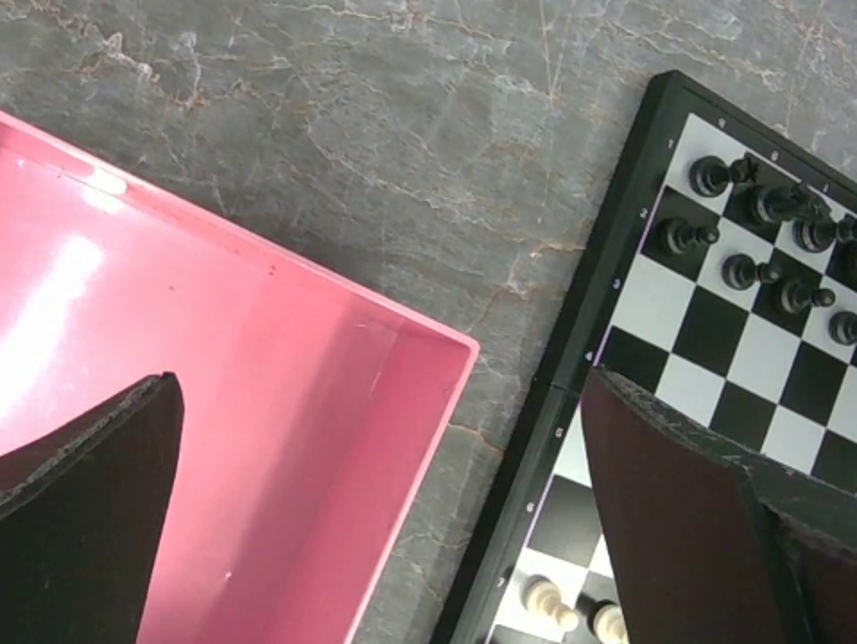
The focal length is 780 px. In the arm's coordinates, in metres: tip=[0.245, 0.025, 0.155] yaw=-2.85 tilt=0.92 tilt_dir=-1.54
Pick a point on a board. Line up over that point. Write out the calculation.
Board: at (739, 361)
Going straight down, the gripper lands at: (262, 347)
Error right in the picture ≈ 0.203 m
Error up in the picture ≈ -0.011 m
Picture right, in the arm's axes = (cos(yaw), sin(yaw)) = (cos(-2.85), sin(-2.85)) = (-0.958, -0.287)
Picture up, in the arm's axes = (-sin(yaw), cos(yaw)) = (0.287, -0.958)
Move = error right × picture right + error up × picture up = 0.203 × (-0.958, -0.287) + (-0.011) × (0.287, -0.958) = (-0.198, -0.048) m
New position = tip + move = (0.245, 0.025) + (-0.198, -0.048) = (0.047, -0.023) m
Length of the move = √((-0.198)² + (-0.048)²) = 0.204 m
Lined up before the move (within 0.02 m)? 0.204 ≥ 0.02, so no
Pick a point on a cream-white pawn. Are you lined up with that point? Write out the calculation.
Cream-white pawn: at (544, 594)
Going straight down, the gripper lands at: (262, 347)
Error right in the picture ≈ 0.109 m
Error up in the picture ≈ -0.100 m
Picture right, in the arm's axes = (cos(yaw), sin(yaw)) = (cos(-2.85), sin(-2.85)) = (-0.958, -0.287)
Picture up, in the arm's axes = (-sin(yaw), cos(yaw)) = (0.287, -0.958)
Move = error right × picture right + error up × picture up = 0.109 × (-0.958, -0.287) + (-0.100) × (0.287, -0.958) = (-0.133, 0.065) m
New position = tip + move = (0.245, 0.025) + (-0.133, 0.065) = (0.112, 0.090) m
Length of the move = √((-0.133)² + 0.065²) = 0.148 m
Lined up (within 0.02 m)? 0.148 ≥ 0.02, so no
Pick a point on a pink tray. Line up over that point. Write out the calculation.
Pink tray: at (17, 280)
Going straight down, the gripper lands at: (262, 347)
Error right in the picture ≈ -0.083 m
Error up in the picture ≈ 0.024 m
Picture right, in the arm's axes = (cos(yaw), sin(yaw)) = (cos(-2.85), sin(-2.85)) = (-0.958, -0.287)
Picture up, in the arm's axes = (-sin(yaw), cos(yaw)) = (0.287, -0.958)
Move = error right × picture right + error up × picture up = -0.083 × (-0.958, -0.287) + 0.024 × (0.287, -0.958) = (0.086, 0.001) m
New position = tip + move = (0.245, 0.025) + (0.086, 0.001) = (0.331, 0.026) m
Length of the move = √(0.086² + 0.001²) = 0.086 m
Lined up before the move (within 0.02 m)? 0.086 ≥ 0.02, so no
